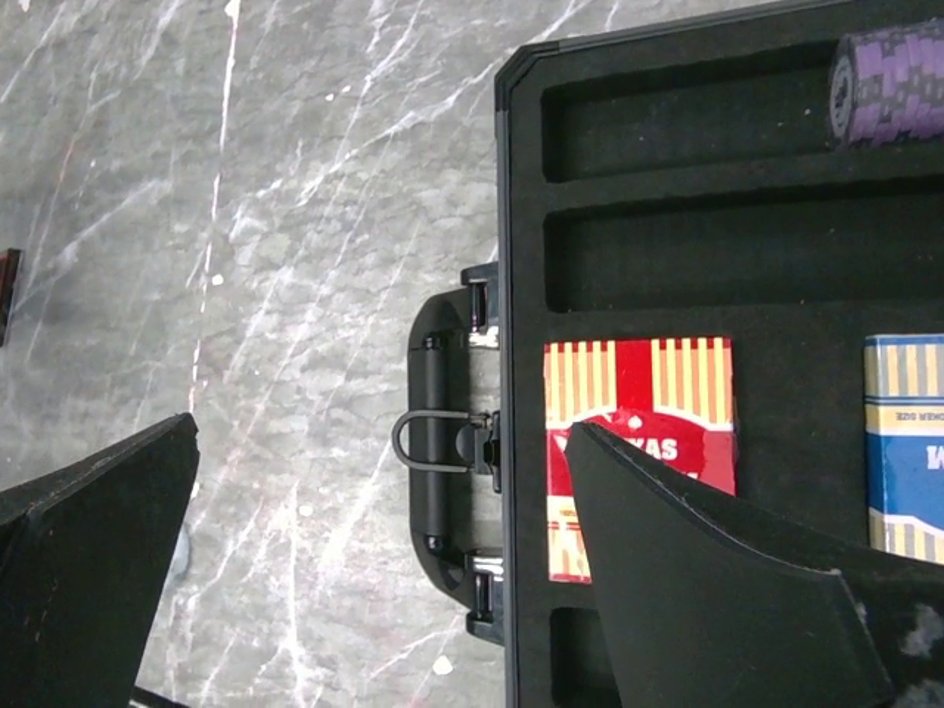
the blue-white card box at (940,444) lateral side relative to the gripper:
right
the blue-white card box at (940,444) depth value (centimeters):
20
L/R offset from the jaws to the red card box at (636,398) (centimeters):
right 9
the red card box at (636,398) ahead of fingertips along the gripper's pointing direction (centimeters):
6
